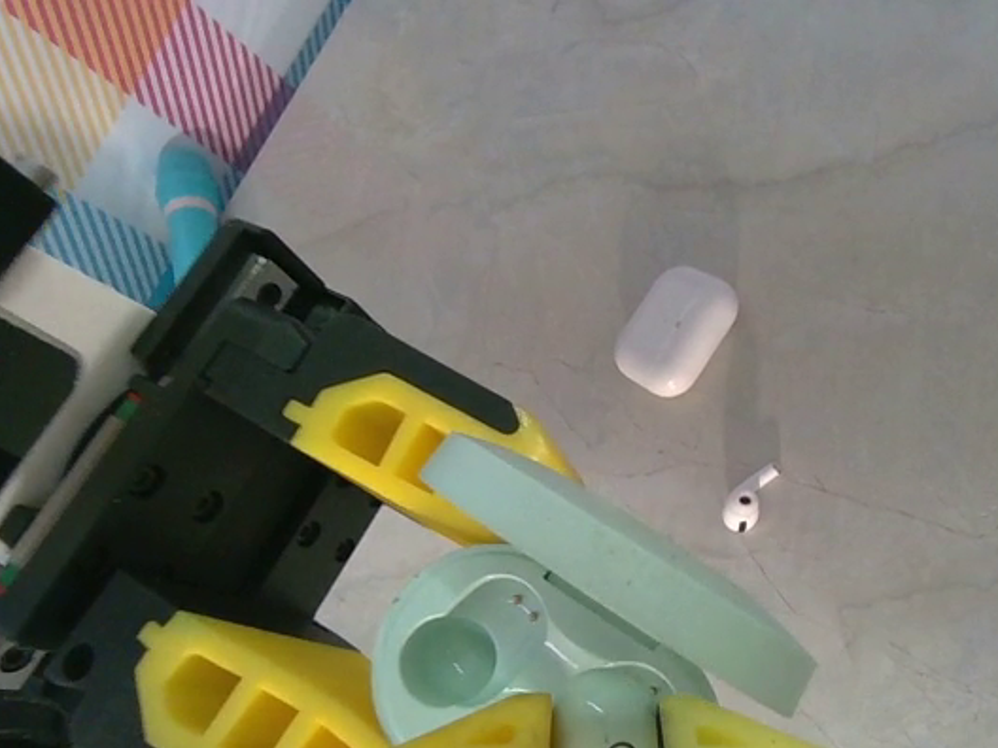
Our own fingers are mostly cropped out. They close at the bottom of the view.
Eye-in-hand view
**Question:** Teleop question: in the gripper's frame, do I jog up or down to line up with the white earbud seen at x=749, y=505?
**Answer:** down

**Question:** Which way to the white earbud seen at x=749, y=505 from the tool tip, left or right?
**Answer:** right

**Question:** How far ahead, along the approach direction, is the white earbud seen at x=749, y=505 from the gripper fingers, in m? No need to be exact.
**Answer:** 0.19

